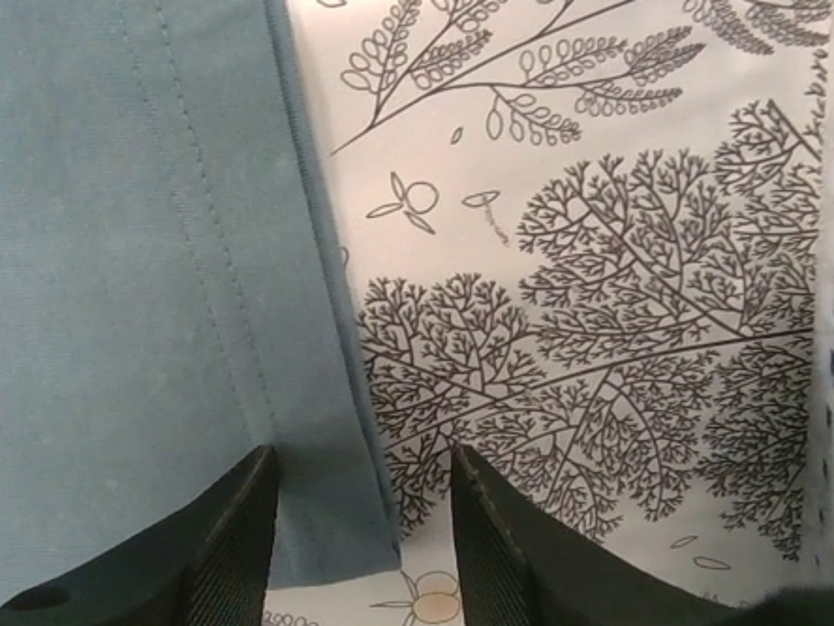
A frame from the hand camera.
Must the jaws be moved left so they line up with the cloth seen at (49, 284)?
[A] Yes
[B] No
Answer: A
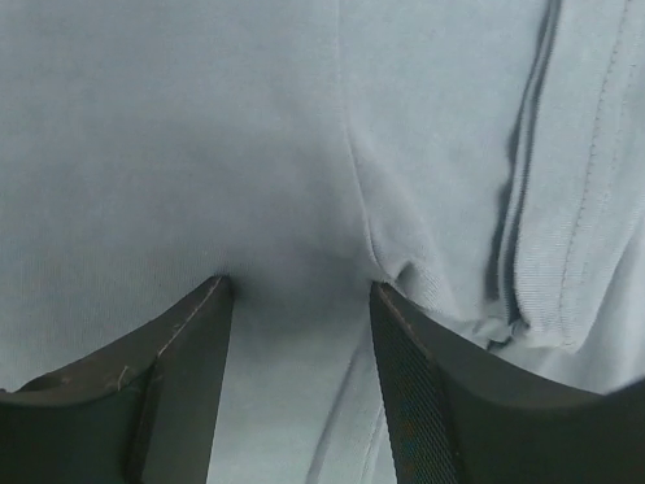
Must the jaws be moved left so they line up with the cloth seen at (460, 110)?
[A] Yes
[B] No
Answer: B
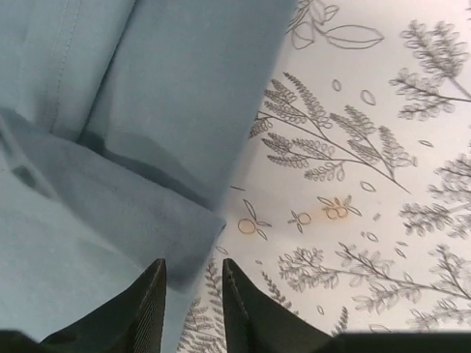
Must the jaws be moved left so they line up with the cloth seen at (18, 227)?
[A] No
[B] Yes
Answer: B
